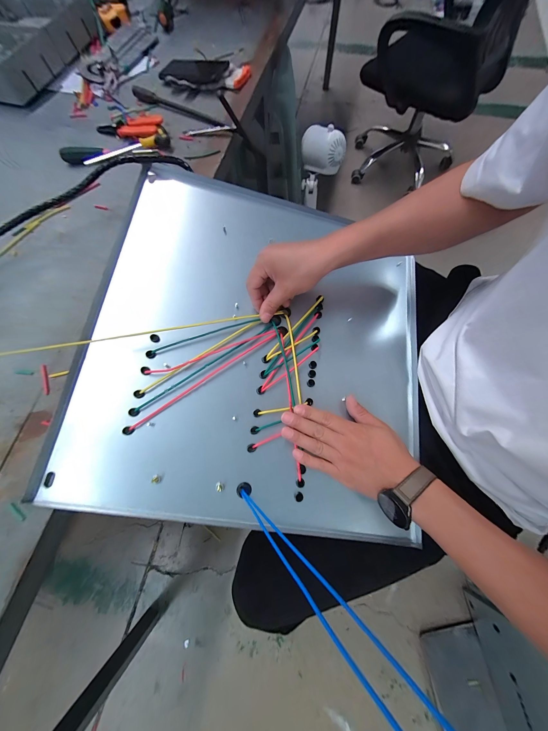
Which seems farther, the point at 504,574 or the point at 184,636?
the point at 184,636

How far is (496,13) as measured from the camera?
0.728 meters

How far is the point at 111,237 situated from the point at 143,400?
320 millimetres

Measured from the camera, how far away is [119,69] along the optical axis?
55.2 centimetres

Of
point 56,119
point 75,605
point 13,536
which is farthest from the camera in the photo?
point 75,605

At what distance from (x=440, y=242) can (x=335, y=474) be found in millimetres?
359

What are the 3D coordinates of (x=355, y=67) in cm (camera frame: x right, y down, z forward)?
(50.9, -186.2, 146.6)

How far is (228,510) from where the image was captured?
0.315 metres

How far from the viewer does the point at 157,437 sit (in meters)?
0.325

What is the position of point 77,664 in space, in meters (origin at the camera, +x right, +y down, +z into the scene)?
(-0.597, 0.911, 0.715)

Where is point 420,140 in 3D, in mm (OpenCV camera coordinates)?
(728, -1117, 1163)

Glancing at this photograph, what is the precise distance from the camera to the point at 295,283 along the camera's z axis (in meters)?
0.330

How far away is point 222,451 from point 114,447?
141 millimetres

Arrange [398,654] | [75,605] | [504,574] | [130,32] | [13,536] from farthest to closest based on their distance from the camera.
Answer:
[75,605]
[398,654]
[130,32]
[13,536]
[504,574]

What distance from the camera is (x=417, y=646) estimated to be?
709 millimetres

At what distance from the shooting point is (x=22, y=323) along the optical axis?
14.67 inches

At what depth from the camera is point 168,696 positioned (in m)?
0.687

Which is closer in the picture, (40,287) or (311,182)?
(40,287)

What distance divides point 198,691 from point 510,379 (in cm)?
115.7

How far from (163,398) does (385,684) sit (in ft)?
3.423

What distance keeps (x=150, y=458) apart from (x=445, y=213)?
501 mm

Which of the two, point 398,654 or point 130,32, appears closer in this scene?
point 130,32

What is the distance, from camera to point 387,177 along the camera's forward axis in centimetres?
125.3
